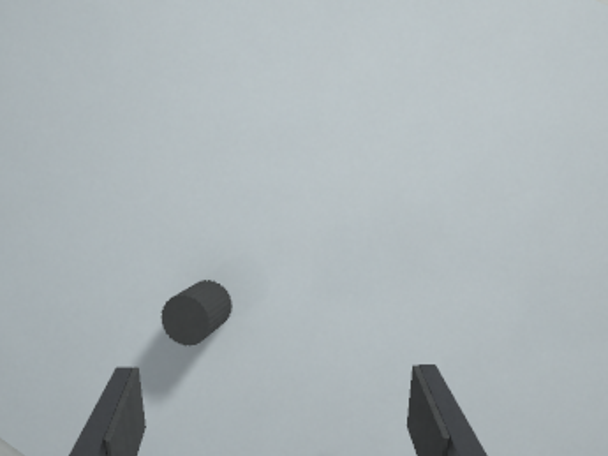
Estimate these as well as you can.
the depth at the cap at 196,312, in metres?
0.213m.
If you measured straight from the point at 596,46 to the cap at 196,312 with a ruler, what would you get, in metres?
0.161m.
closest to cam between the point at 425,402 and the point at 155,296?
The point at 425,402.
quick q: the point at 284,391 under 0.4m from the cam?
Yep.
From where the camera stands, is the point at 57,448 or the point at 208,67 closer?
The point at 208,67.
